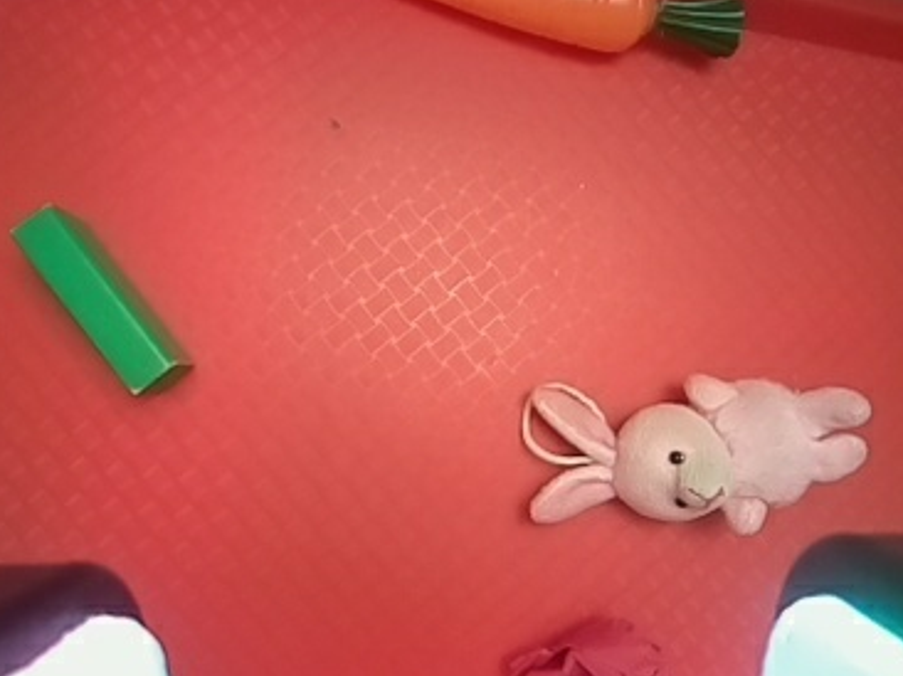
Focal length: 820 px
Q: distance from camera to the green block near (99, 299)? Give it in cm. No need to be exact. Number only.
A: 24
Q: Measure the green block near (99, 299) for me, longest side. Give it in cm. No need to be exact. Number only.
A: 6
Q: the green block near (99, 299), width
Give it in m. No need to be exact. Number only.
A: 0.02
